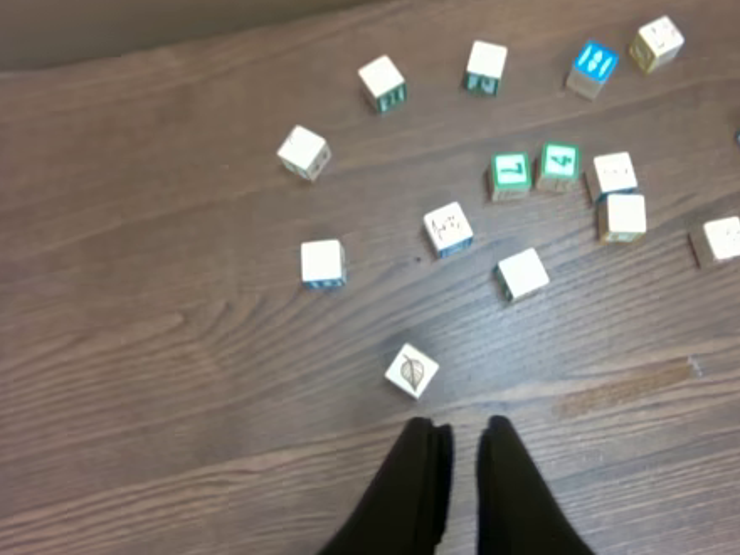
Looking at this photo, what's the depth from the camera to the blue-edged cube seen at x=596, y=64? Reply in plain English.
The distance from the camera to the blue-edged cube seen at x=596, y=64 is 47.0 cm.
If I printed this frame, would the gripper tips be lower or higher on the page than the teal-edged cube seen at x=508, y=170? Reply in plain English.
The gripper tips are lower in the frame.
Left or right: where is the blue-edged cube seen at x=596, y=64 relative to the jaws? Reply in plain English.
To bring the tool in line with the blue-edged cube seen at x=596, y=64, nudge it right.
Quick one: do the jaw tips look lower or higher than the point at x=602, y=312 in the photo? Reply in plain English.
The jaw tips are lower in the photo.
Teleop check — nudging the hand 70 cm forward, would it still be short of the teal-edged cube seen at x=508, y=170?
Nope.
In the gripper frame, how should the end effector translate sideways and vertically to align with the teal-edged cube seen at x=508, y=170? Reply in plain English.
To center the teal-edged cube seen at x=508, y=170 on the tool axis, the gripper moves 5.1 cm right and 6.3 cm down.
